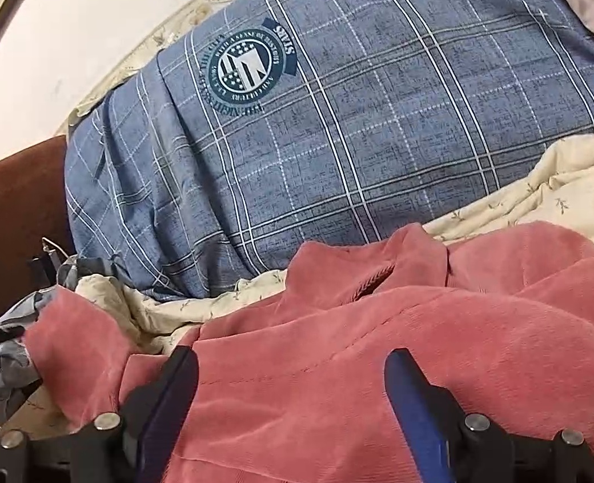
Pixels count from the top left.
1. For my depth test, please say which of point (340,147) and point (448,130) is the farther object.
Point (340,147) is farther.
2. Does the camera see point (216,200) from a shorter distance than point (321,191)? Reply YES or NO.
NO
3. Tell me the distance between point (123,474) and point (448,130).
Somewhere around 0.407 m.
4. Need to know if point (123,474) is further from the camera than point (103,234). Reply YES or NO.
NO
5. How far does point (232,72) lie from the point of view of this shot?
The depth is 0.458 m.
6. How far apart are point (340,147) and point (232,72) in real space, point to point?
0.199 m or so.
7. How far would I have to move to get from point (103,234) to point (321,191) in a straight line?
Roughly 0.439 m in a straight line.
